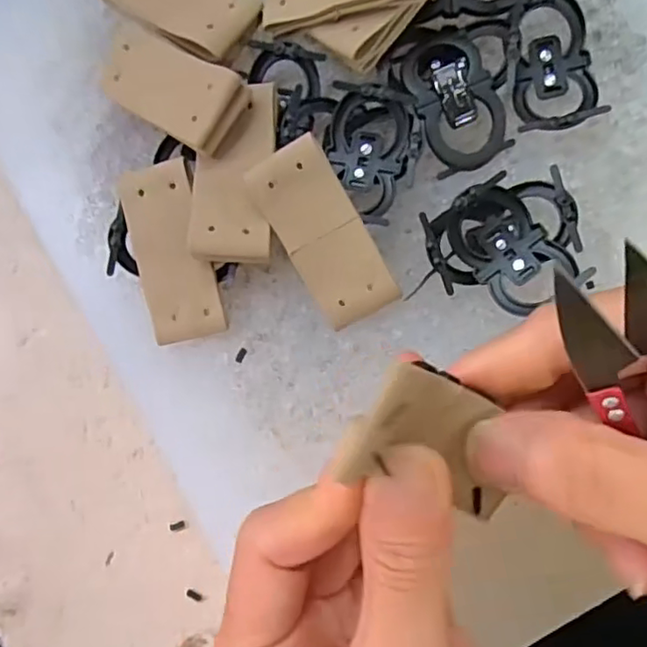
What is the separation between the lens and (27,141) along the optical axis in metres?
0.25

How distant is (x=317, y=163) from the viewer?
199 millimetres

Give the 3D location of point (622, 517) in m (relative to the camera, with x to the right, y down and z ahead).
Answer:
(0.060, 0.039, 0.125)

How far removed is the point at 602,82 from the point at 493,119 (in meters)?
0.04

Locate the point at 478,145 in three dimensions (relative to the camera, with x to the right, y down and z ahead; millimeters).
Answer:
(53, -61, 213)

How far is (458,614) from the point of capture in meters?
0.21

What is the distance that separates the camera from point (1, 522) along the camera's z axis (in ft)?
0.83

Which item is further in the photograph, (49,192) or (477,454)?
(49,192)

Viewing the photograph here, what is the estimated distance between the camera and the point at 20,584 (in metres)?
0.25

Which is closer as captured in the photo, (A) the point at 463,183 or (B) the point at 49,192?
(A) the point at 463,183

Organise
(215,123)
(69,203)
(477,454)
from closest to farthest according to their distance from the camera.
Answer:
(477,454) → (215,123) → (69,203)

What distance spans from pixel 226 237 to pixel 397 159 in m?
0.06

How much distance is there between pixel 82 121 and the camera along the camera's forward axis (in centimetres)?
24.7

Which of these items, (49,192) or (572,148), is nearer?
(572,148)

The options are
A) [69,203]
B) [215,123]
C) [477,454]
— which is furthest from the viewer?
[69,203]

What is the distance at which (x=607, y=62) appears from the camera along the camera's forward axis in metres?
0.21

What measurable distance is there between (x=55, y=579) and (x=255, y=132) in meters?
0.19

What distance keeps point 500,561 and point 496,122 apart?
0.15 metres

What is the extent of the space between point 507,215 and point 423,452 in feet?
0.35

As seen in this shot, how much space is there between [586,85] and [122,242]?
0.558ft

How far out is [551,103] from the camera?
0.700ft

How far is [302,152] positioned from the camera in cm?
19.8

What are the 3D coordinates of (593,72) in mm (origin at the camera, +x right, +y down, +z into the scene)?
(93, -86, 214)
